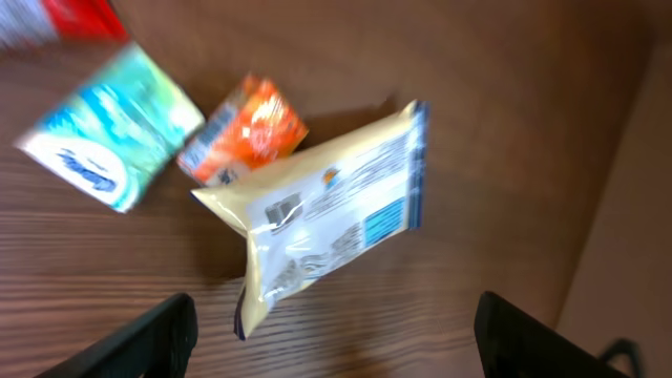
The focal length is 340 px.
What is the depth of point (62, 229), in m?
0.195
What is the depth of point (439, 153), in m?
0.382
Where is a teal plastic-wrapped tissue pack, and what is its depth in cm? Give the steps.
Pixel: (106, 141)
Opposite edges: (68, 181), (169, 79)
Size in pixels = √((169 - 68)² + (181 - 79)²) = 144 px
True size ≈ 7.3 cm
Depth = focal length · true size / size in pixels = 340 · 7.3 / 144 = 17.2 cm
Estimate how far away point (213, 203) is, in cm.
18.5
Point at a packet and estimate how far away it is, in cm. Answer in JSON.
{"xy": [330, 200], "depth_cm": 24.9}
